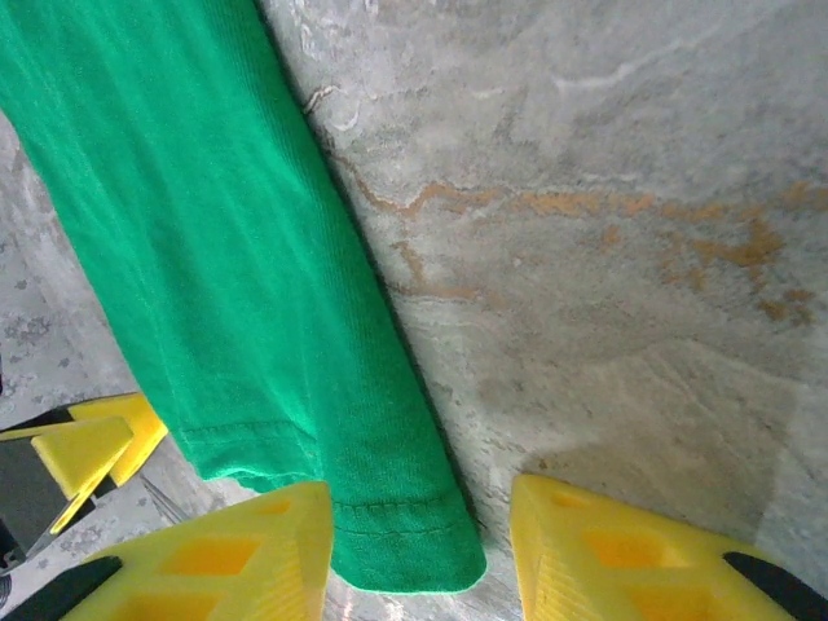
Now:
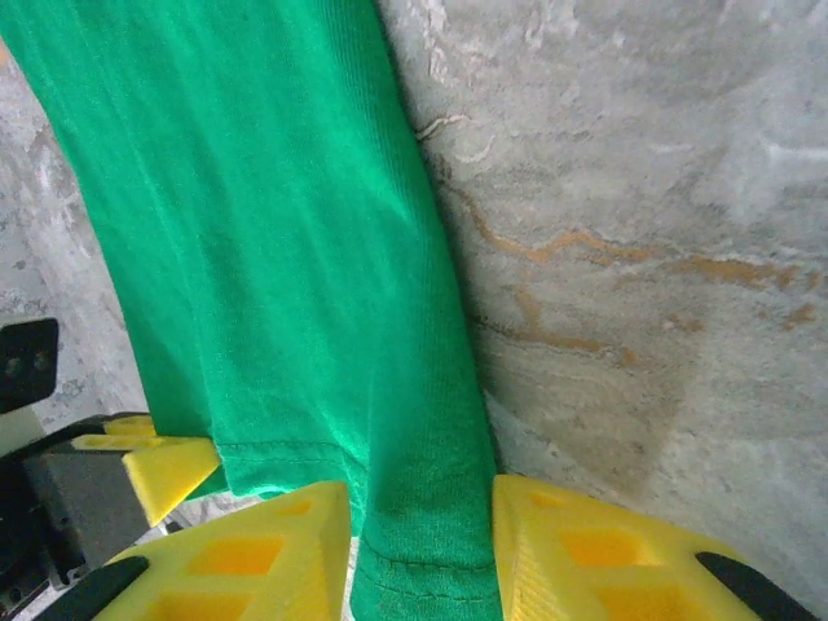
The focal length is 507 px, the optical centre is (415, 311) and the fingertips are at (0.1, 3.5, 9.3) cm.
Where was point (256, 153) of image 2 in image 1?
[181, 144]
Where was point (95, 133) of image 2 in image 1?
[56, 143]
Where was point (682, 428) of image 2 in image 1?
[546, 361]
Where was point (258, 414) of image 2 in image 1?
[216, 398]
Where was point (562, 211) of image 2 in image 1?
[420, 166]
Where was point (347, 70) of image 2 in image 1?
[227, 52]
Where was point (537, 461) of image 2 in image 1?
[446, 411]
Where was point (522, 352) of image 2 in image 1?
[415, 307]
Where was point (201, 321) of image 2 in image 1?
[156, 312]
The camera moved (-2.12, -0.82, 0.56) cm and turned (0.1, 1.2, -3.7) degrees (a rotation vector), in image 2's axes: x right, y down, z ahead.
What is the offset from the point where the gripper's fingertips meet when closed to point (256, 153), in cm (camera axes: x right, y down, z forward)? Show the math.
Same point in image 1: (181, 144)
Lens distortion: small
Corrected for the turn = (181, 144) rotated by (-0.1, -1.2, 3.7) degrees = (180, 128)
Parallax in x = 180 - 256 = -76 px
Pixels from centre = 180 - 415 = -235 px
Depth = (focal length * move right - pixels from centre * move ahead) / parallax = (507 * (-2.12) - (-235) * 0.56) / (-76) = (-1074.84 - (-131.6)) / (-76) = -943.24 / (-76) = 12.4 cm
Right of the camera = (x - centre x) * depth / focal length = (256 - 415) * 12.4 / 507 = -3.9 cm
Down from the camera = (y - centre y) * depth / focal length = (153 - 311) * 12.4 / 507 = -3.9 cm
From the fingertips = (right, down, depth) - fingertips = (-3.9, -3.9, 12.4) - (0.1, 3.5, 9.3) = (-4.0, -7.4, 3.1) cm
If I closed now, would that point be between the fingertips? no
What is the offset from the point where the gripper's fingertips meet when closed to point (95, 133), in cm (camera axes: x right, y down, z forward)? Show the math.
Same point in image 1: (56, 143)
Lens distortion: small
Corrected for the turn = (56, 143) rotated by (-0.1, -1.2, 3.7) degrees = (52, 118)
Parallax in x = 52 - 95 = -43 px
Pixels from centre = 52 - 415 = -363 px
Depth = (focal length * move right - pixels from centre * move ahead) / parallax = (507 * (-2.12) - (-363) * 0.56) / (-43) = (-1074.84 - (-203.28)) / (-43) = -871.56 / (-43) = 20.3 cm
Right of the camera ~ -13.1 cm
Down from the camera ~ -7.2 cm
From the fingertips = (right, down, depth) - fingertips = (-13.1, -7.2, 20.3) - (0.1, 3.5, 9.3) = (-13.2, -10.7, 11.0) cm
If I closed now, would that point be between the fingertips? no
